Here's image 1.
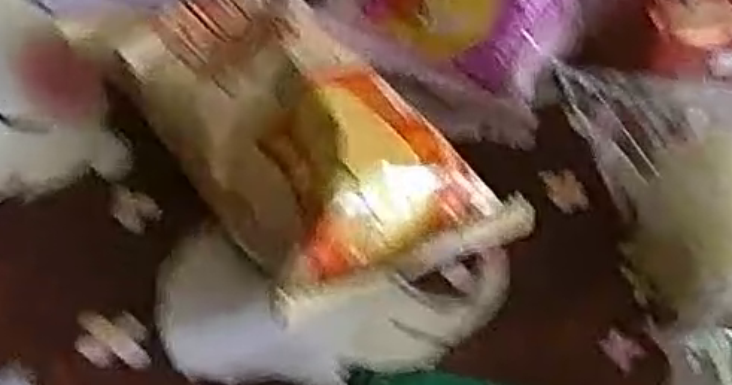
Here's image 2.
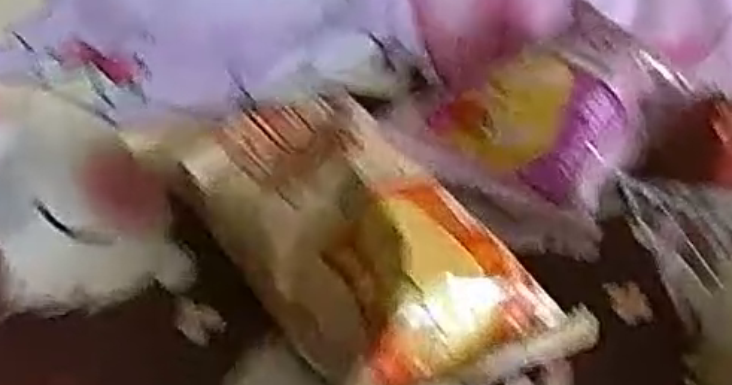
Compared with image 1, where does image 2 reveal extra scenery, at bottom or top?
Top.
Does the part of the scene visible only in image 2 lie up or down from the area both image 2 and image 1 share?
Up.
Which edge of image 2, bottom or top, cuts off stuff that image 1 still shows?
Bottom.
